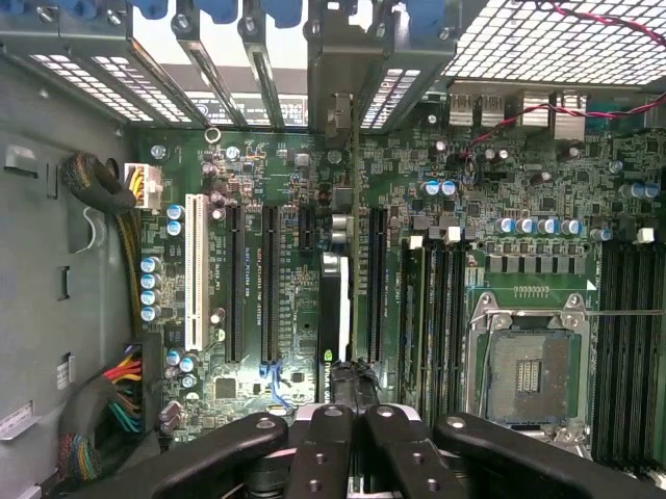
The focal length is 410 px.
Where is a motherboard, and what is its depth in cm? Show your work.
Location: (461, 255)
Edges: (146, 283), (600, 290)
Size in the image = √((600 - 146)² + (290 - 283)²) = 454 px
Physical size ≈ 26.8 cm
Distance from the camera = focal length × physical size / size in the image = 410 × 26.8 / 454 = 24.2 cm
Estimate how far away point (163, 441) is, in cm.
23.2
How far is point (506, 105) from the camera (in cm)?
22.5
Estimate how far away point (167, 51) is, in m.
0.136
